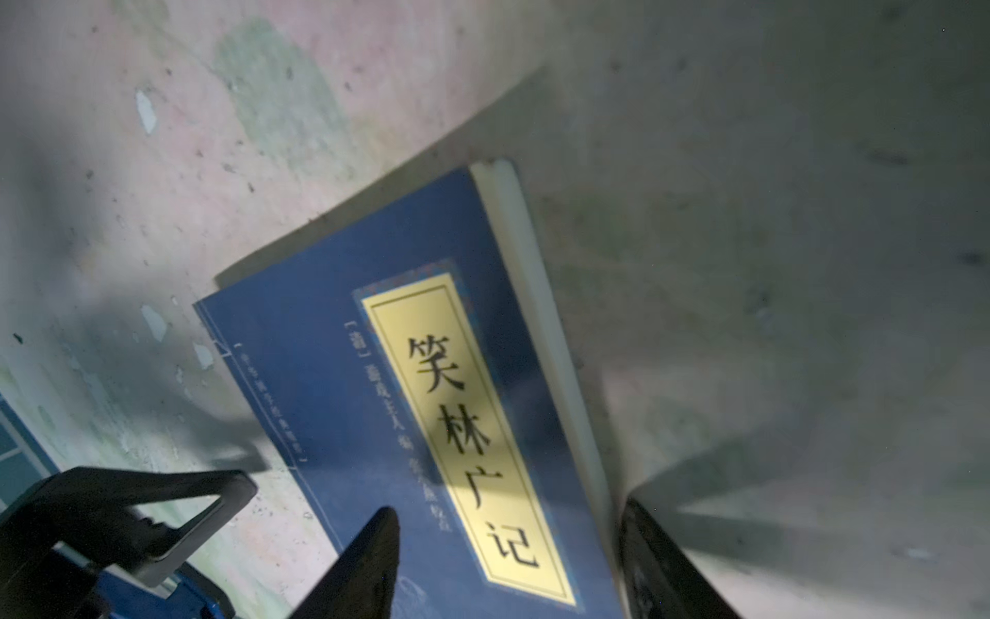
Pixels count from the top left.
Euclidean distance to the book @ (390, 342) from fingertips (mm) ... 54
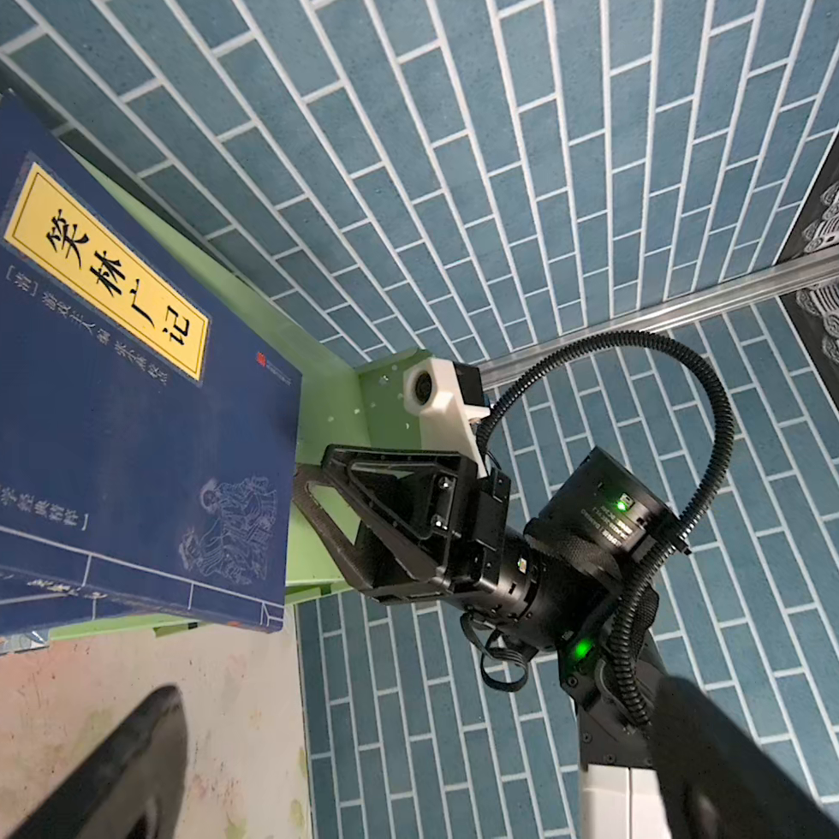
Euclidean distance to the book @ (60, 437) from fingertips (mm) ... 141
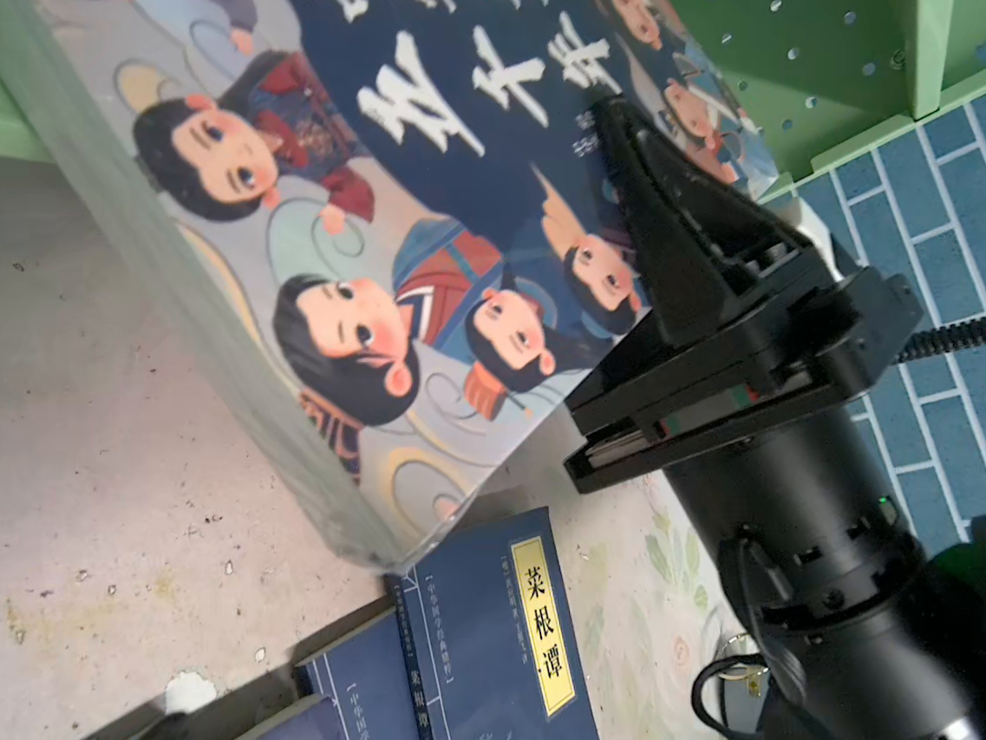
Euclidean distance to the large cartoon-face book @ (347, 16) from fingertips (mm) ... 136
